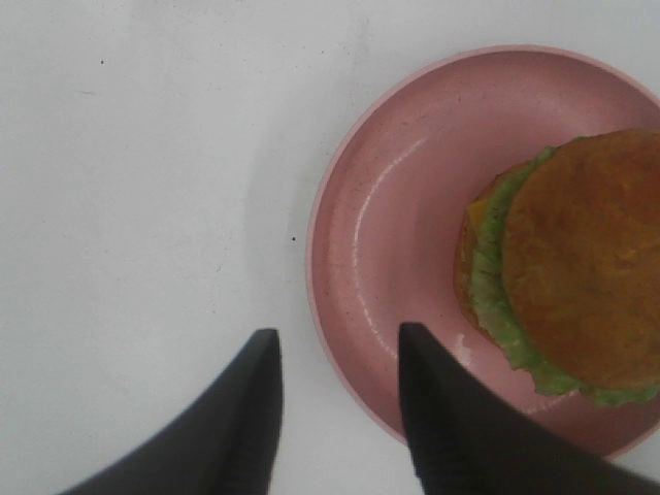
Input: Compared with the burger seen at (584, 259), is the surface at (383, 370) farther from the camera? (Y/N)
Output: N.
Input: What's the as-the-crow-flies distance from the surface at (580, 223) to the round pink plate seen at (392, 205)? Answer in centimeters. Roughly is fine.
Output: 10
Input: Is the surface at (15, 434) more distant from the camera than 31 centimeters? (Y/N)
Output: N.
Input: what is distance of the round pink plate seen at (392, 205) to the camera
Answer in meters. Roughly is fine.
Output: 0.27
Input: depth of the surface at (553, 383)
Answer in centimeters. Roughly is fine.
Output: 21
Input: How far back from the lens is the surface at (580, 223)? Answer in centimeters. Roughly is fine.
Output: 19
